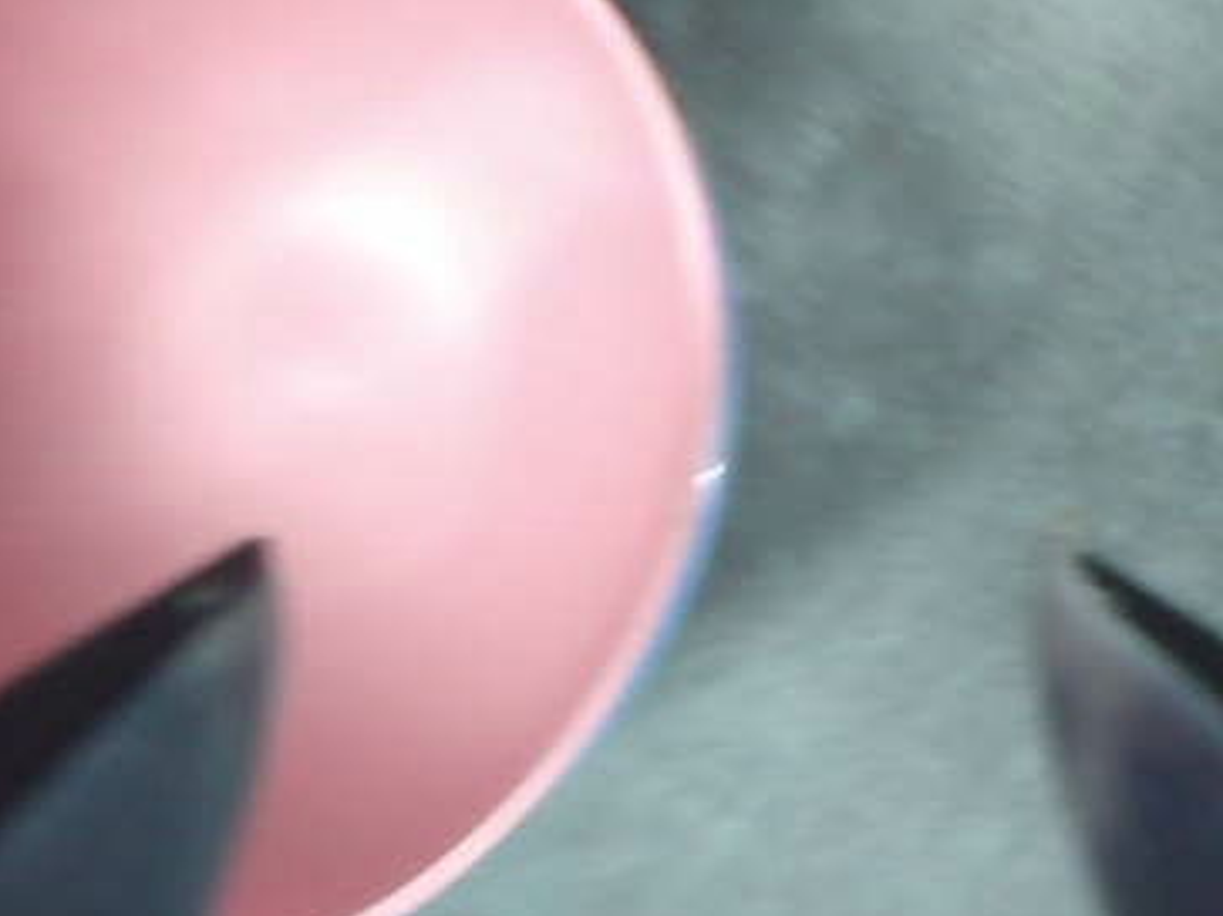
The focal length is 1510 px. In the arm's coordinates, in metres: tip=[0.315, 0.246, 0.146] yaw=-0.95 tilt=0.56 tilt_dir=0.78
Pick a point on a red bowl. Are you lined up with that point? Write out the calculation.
Red bowl: pixel (197, 186)
Spot straight below the gripper: (728, 570)
Gap right in the picture: about -0.087 m
Gap up in the picture: about 0.061 m
Picture right, in the arm's axes = (cos(yaw), sin(yaw)) = (cos(-0.95), sin(-0.95)) = (0.582, -0.813)
Picture up, in the arm's axes = (-sin(yaw), cos(yaw)) = (0.813, 0.582)
Move = gap right * picture right + gap up * picture up = -0.087 * (0.582, -0.813) + 0.061 * (0.813, 0.582) = (-0.001, 0.106) m
Goal = tip + move = (0.315, 0.246) + (-0.001, 0.106) = (0.314, 0.352) m
Length of the move = sqrt((-0.001)^2 + 0.106^2) = 0.106 m
Lined up (within 0.02 m)? 0.106 >= 0.02, so no
